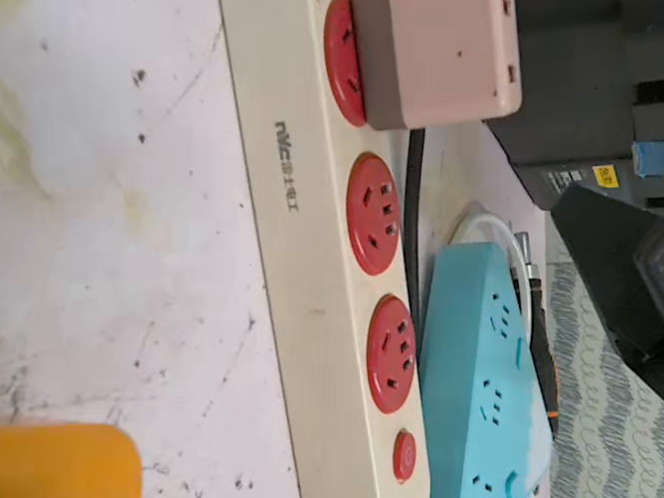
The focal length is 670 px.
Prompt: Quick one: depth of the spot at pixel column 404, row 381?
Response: 0.231 metres

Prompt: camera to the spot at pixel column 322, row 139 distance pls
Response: 0.198 metres

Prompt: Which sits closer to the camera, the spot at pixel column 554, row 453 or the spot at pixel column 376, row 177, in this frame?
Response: The spot at pixel column 376, row 177

